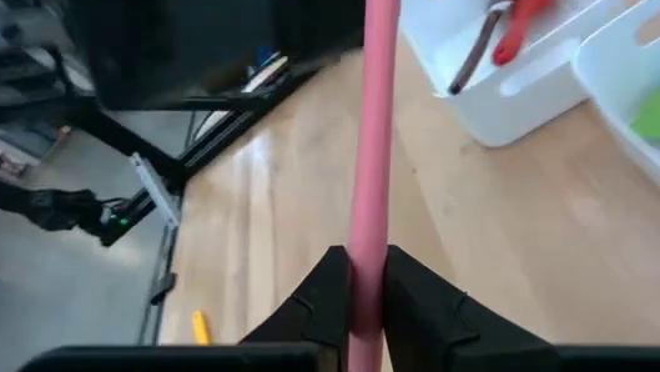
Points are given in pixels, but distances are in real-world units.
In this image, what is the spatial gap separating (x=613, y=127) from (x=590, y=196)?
5.5 cm

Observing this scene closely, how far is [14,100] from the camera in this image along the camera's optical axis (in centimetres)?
14.4

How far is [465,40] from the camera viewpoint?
458 mm

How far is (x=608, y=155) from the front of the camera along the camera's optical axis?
28.6cm

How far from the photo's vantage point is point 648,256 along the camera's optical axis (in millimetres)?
239

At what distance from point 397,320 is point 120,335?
291.0 cm

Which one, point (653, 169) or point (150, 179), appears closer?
point (653, 169)

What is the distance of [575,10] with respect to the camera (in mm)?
359

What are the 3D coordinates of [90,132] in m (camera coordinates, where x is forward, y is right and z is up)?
(0.666, -0.400, 0.088)

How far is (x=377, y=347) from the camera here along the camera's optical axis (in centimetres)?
9.1

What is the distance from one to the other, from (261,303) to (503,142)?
29.8 cm

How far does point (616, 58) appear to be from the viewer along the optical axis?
256mm

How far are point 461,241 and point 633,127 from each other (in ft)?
0.45

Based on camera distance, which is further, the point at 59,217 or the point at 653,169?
the point at 59,217

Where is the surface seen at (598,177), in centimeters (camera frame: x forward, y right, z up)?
(28.2, 18.5, 0.6)

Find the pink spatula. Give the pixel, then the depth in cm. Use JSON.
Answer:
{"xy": [367, 129], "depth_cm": 9.1}

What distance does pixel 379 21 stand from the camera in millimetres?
90

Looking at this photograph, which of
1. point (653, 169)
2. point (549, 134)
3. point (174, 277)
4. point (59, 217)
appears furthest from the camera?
point (59, 217)
